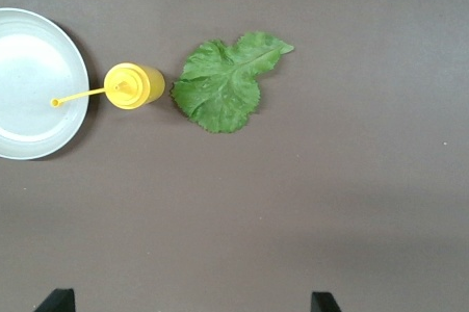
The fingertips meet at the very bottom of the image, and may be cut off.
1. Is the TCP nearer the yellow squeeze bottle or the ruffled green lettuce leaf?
the yellow squeeze bottle
